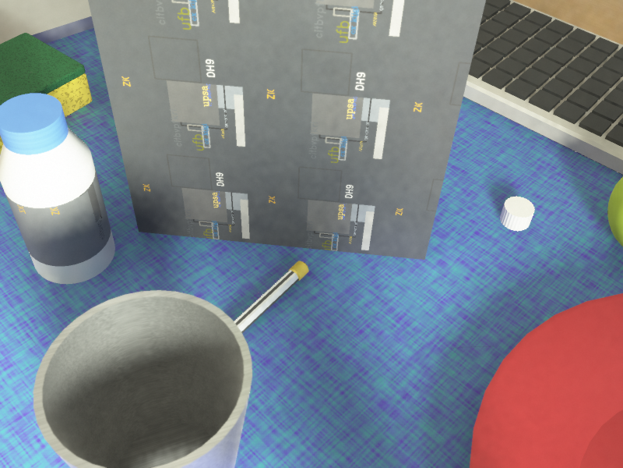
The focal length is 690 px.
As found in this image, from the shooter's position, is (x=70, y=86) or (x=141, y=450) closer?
(x=141, y=450)

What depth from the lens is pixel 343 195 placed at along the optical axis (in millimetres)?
366

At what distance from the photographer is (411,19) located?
28.9 cm

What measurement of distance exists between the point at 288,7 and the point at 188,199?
0.431 ft

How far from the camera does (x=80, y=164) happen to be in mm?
336

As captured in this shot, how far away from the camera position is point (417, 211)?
14.56 inches

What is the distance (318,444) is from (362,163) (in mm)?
138

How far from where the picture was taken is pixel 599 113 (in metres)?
0.471

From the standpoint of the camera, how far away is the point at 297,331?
361 millimetres

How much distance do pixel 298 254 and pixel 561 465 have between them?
17.4cm

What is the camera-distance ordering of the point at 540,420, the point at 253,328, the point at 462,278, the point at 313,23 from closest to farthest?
the point at 313,23 < the point at 540,420 < the point at 253,328 < the point at 462,278

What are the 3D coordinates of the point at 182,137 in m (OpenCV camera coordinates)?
(-0.065, -0.048, 0.348)

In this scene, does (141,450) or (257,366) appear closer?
(141,450)

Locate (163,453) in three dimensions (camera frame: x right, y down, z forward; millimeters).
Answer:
(-66, 98, 309)

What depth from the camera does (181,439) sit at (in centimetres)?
31.4

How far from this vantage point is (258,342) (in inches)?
14.02

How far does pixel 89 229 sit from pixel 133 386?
10.0cm
